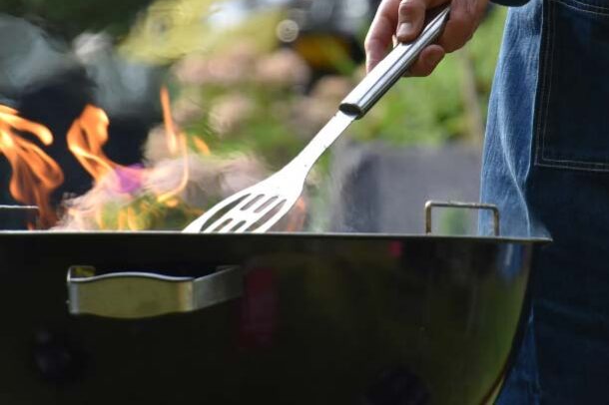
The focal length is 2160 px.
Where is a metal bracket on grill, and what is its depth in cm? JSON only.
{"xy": [148, 291], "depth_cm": 171.5}
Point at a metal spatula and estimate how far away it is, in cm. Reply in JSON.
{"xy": [296, 172], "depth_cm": 194.1}
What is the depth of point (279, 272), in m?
1.747
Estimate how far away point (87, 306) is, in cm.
171.6
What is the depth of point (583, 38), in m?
2.043
